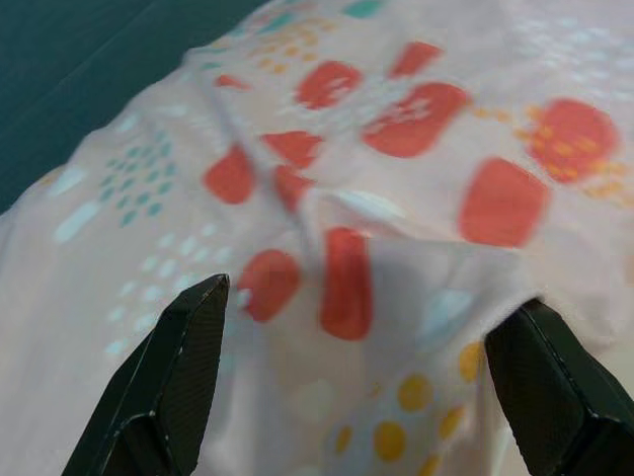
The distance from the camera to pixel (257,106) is 20.3 cm.
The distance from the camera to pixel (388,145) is 15.9 cm.
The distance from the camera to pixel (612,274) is 12.0 cm.
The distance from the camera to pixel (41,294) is 18.2 cm.
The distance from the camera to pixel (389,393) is 9.3 cm.
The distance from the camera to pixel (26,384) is 16.0 cm.
